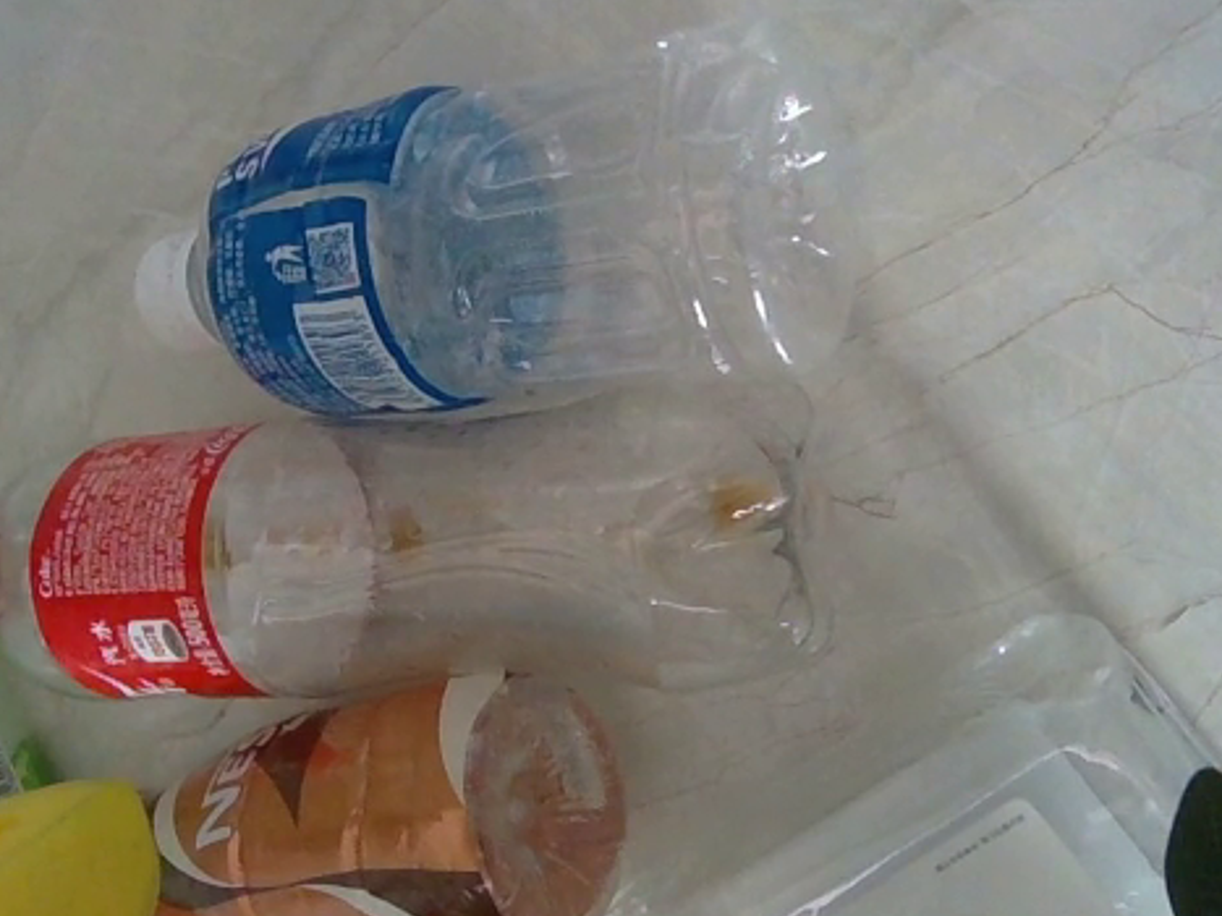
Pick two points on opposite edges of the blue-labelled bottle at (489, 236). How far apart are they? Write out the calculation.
Real size: about 6.2 cm
Edges: (469, 89), (514, 408)
Apparent size = sqrt((514 - 469)^2 + (408 - 89)^2) = 322 px
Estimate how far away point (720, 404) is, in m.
0.189
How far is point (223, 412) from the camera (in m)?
0.274
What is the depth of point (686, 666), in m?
0.189
